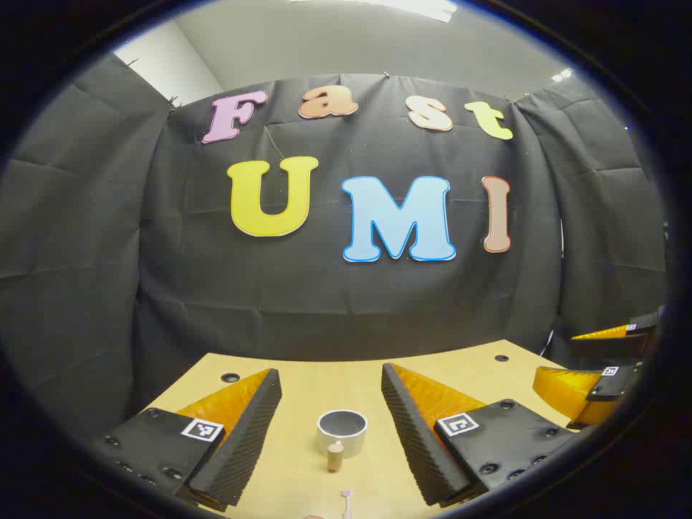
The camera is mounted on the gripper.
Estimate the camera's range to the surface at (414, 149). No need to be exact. 722 mm
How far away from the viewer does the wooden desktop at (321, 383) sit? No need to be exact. 572 mm
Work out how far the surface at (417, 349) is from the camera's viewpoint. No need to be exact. 706 mm
